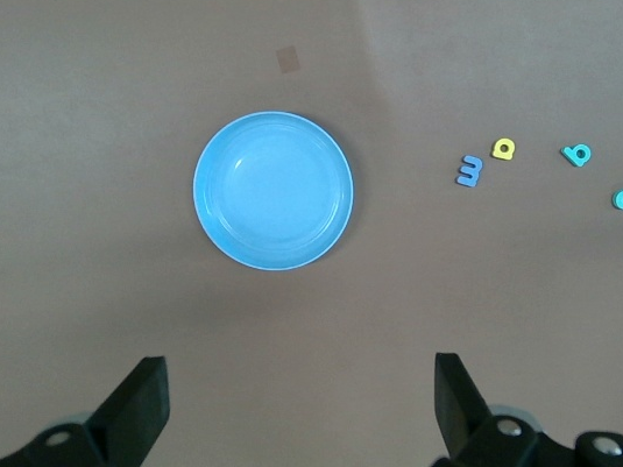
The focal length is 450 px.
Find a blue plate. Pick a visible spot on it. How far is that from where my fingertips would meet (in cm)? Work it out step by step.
Where the fingertips would meet: at (303, 363), depth ≈ 16.4 cm
Blue plate: at (273, 176), depth ≈ 57.2 cm
Forward = object depth - fingertip depth = 57.2 - 16.4 = 40.8 cm
Right of the fingertips ≈ -6.4 cm
Down from the fingertips ≈ -8.3 cm
Straight-line distance = √(forward² + right² + down²) = √(40.8² + (-6.4)² + (-8.3)²) = 42.1 cm
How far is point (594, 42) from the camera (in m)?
0.545
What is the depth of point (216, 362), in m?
0.613
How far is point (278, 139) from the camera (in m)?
0.565
